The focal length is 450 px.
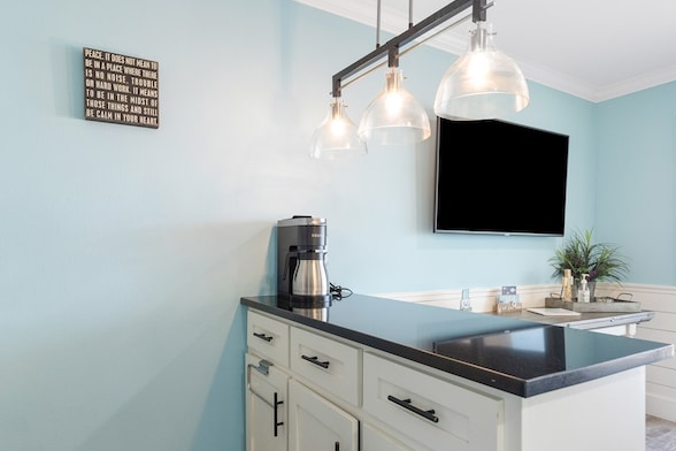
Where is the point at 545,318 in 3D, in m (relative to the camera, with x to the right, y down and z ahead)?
(1.22, 0.54, 2.66)

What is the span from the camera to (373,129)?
5.07 feet

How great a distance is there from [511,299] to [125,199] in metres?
2.34

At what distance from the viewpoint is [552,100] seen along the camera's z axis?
3.33 m

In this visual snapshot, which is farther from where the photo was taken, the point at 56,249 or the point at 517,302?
the point at 517,302

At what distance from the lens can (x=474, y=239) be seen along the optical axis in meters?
2.87

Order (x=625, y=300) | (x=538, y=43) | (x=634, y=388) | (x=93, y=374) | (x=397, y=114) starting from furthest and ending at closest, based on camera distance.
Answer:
1. (x=625, y=300)
2. (x=538, y=43)
3. (x=93, y=374)
4. (x=397, y=114)
5. (x=634, y=388)

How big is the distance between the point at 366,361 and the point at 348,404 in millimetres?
166

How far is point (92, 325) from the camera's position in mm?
1748

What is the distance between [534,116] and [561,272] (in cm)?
116

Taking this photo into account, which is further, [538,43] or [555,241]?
[555,241]

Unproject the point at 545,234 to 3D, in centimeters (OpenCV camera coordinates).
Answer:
(145, 6, 317)

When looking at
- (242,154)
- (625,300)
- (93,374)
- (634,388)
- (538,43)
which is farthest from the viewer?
(625,300)

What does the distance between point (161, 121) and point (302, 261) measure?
0.83 metres

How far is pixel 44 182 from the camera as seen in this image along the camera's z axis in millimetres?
1673

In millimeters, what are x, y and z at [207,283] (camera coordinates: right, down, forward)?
(-567, 252, 1976)

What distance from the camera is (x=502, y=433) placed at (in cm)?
88

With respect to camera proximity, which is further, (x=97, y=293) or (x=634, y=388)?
(x=97, y=293)

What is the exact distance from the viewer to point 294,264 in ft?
6.63

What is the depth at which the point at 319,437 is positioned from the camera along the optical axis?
1.44m

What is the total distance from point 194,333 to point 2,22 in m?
1.35

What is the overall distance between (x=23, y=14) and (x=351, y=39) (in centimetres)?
144

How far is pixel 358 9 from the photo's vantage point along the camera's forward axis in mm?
2381
